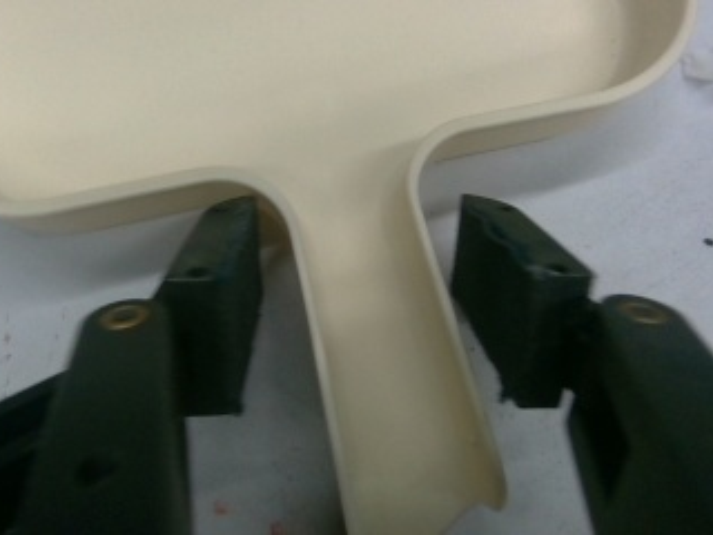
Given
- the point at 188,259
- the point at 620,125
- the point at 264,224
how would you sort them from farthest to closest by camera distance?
the point at 620,125, the point at 264,224, the point at 188,259

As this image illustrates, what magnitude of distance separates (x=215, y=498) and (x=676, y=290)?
0.359 feet

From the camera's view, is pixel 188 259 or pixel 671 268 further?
pixel 671 268

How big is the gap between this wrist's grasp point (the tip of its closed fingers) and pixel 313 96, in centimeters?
4.1

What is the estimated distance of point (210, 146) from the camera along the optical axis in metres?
0.114

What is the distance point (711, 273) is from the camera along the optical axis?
0.373 feet

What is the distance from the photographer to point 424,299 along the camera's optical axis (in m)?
0.098

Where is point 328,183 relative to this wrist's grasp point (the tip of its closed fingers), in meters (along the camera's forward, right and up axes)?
(0.006, -0.006, 0.015)

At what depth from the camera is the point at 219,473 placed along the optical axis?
0.096 m

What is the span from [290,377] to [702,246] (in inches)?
3.90

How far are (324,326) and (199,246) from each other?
1.27 inches

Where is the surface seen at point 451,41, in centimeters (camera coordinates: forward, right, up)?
(12.6, 2.4, 5.8)

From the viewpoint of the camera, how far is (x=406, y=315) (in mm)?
98

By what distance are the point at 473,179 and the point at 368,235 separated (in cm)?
3.1

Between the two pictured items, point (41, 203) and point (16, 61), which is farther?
point (16, 61)

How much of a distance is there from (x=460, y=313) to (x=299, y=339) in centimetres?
3.4

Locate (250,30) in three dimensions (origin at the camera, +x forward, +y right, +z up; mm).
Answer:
(123, -27, 61)

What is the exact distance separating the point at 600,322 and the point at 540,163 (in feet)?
0.192

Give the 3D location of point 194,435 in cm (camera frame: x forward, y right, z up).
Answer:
(9.7, -3.3, -3.4)

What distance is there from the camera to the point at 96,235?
0.107m

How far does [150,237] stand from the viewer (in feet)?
0.344

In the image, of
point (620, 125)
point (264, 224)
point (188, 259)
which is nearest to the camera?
point (188, 259)

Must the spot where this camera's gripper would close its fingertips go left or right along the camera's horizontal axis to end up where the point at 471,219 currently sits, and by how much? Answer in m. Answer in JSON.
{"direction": "right", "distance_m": 0.022}

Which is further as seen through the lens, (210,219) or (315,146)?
(315,146)

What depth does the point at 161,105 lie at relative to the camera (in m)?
0.116

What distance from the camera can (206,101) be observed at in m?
0.117

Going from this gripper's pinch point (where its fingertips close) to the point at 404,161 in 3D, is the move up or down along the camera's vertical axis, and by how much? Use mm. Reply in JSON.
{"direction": "up", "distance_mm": 21}
